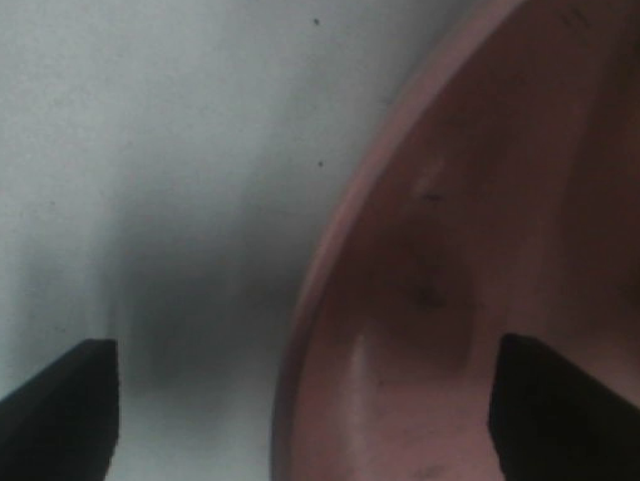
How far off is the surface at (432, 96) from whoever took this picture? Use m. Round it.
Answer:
0.11 m
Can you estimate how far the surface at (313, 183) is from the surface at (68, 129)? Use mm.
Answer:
43 mm
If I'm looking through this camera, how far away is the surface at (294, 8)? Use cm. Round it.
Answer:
10 cm
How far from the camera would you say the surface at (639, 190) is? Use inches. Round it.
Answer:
5 in
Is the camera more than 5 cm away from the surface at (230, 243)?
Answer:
yes
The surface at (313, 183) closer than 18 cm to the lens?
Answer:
yes
